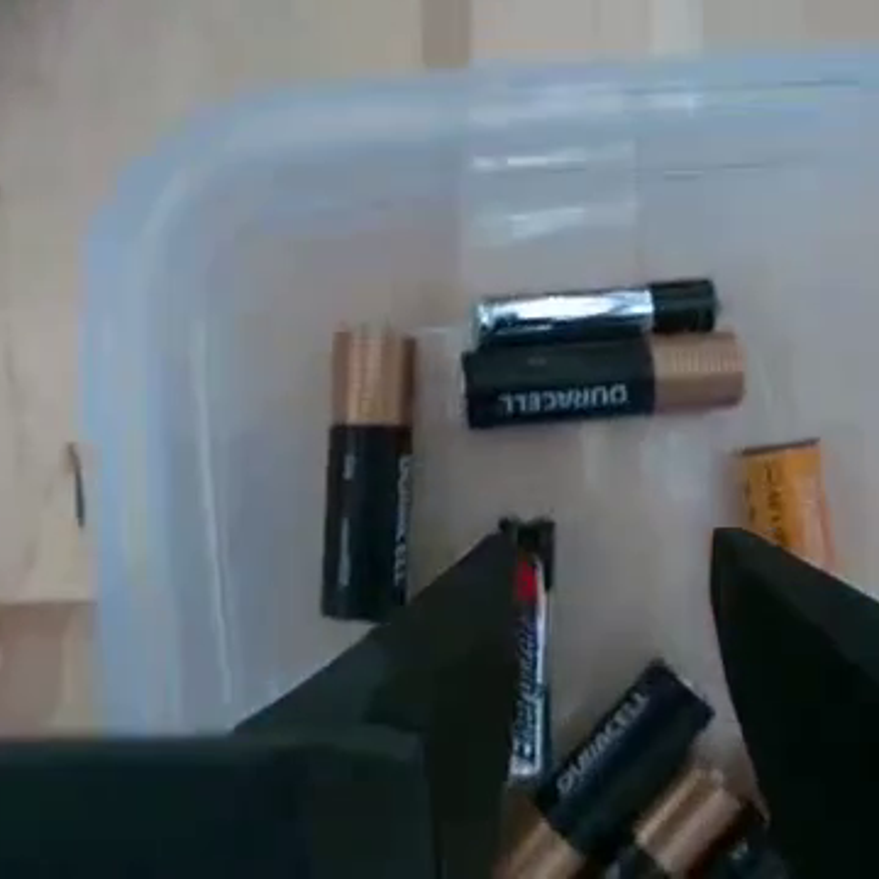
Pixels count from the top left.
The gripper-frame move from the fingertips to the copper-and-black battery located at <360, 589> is 1.5 inches to the left, 0.2 inches down and 0.3 inches forward.
